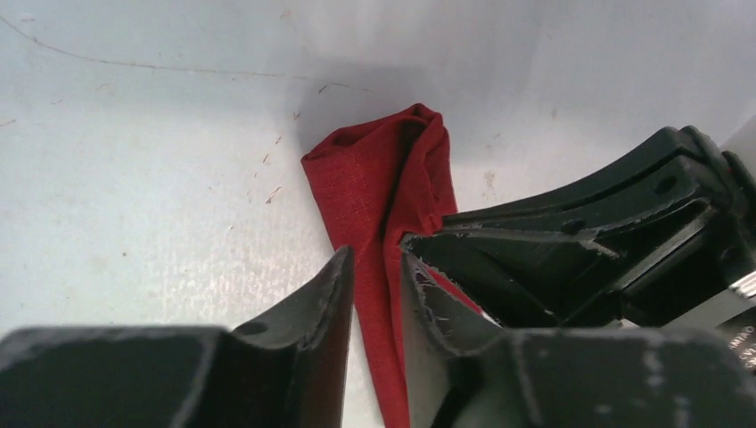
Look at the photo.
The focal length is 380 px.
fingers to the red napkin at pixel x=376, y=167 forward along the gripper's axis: 5.5 centimeters
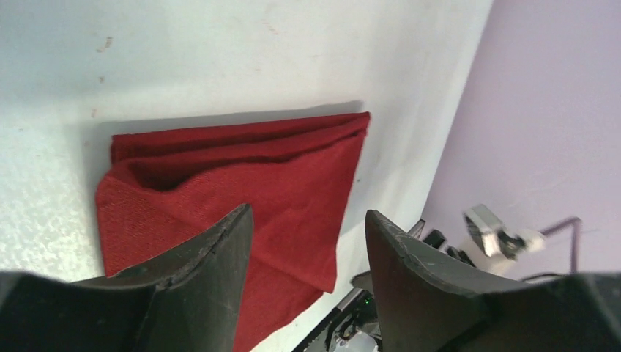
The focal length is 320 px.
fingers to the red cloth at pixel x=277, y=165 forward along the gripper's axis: 7.6 centimeters
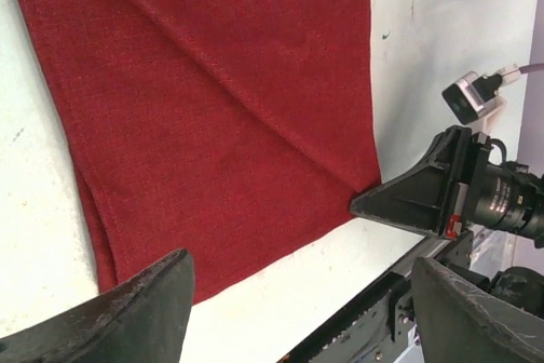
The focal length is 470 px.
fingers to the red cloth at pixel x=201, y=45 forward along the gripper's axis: 16.5 centimeters
